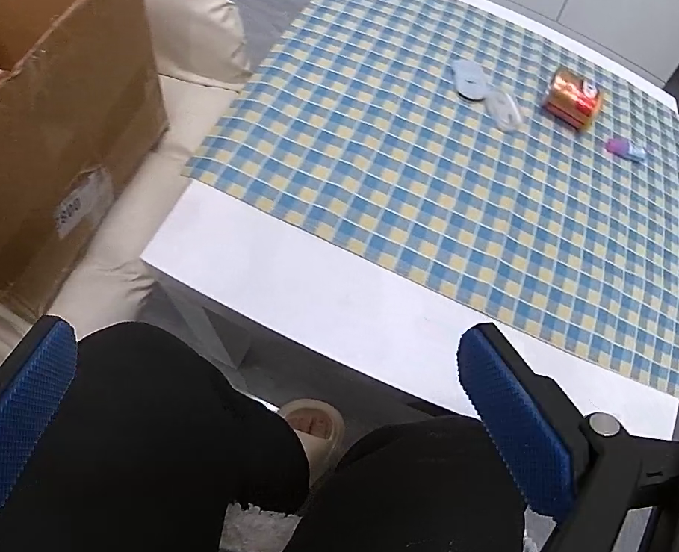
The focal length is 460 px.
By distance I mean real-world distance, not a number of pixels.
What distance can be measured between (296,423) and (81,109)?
1.978ft

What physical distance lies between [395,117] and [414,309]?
0.670 feet

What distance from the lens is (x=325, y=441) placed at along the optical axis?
0.727 meters

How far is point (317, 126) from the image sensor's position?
0.444 meters

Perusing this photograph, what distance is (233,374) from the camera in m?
0.807

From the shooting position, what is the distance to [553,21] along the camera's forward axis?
3.844 ft

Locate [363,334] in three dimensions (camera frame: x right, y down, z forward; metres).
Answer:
(0.020, 0.048, 0.376)

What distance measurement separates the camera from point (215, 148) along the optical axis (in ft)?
1.379

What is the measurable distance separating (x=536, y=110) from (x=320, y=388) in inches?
22.67

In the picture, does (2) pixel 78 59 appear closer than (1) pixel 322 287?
Yes

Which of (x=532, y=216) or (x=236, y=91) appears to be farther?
(x=236, y=91)

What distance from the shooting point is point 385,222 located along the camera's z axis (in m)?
0.413

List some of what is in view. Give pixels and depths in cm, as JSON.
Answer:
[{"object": "white disc", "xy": [470, 79], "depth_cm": 48.1}, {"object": "open cardboard box", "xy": [39, 169], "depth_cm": 28.5}, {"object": "orange can", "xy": [573, 99], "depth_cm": 44.9}, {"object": "slipper", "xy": [315, 426], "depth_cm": 75.2}, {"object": "checked tablecloth", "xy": [450, 184], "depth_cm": 43.8}]

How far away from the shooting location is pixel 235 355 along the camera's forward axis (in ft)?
2.426

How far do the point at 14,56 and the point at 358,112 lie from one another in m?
0.449

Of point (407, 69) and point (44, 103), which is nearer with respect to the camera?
point (44, 103)

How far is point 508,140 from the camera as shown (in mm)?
469

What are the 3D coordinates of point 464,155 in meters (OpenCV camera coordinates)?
(0.131, -0.118, 0.452)
